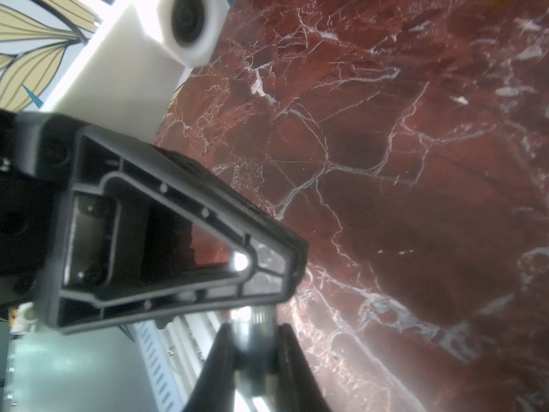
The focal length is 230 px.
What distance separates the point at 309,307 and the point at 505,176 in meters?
0.177

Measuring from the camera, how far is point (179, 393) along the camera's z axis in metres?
0.262

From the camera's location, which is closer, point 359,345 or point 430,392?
point 430,392

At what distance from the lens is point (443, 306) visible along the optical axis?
17.9cm

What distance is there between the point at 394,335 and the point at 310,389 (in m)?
0.154

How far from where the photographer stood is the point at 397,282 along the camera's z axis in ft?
0.642

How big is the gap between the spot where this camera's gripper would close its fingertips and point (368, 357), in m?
0.139

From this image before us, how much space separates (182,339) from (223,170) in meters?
0.216

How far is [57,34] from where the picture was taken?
368 millimetres

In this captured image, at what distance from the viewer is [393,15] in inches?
10.60

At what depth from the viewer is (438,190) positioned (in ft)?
0.659

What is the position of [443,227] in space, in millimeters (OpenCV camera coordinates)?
(129, 15, 192)

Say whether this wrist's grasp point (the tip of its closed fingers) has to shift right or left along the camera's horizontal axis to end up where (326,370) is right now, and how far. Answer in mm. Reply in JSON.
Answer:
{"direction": "right", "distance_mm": 51}

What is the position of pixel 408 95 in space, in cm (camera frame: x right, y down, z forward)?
(12.7, -9.9, 23.5)

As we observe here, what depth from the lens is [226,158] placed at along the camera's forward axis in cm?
34.5

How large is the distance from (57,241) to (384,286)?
21.2cm

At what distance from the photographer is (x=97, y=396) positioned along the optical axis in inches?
12.92

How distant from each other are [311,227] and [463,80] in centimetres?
17.6

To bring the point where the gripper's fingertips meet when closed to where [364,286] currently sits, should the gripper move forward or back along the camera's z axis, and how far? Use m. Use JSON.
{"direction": "forward", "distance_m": 0.111}

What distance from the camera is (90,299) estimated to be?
2.87 inches

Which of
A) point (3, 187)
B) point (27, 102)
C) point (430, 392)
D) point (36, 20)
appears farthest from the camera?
point (27, 102)

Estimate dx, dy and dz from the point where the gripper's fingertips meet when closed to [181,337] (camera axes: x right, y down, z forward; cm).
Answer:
(-10.9, 10.5, 18.9)

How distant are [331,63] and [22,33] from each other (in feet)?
1.651

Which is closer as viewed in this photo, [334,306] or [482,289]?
[482,289]

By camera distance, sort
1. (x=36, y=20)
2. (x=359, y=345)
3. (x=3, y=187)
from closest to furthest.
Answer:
1. (x=3, y=187)
2. (x=359, y=345)
3. (x=36, y=20)

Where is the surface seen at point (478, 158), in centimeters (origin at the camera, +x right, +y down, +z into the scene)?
(15.6, -3.4, 19.4)
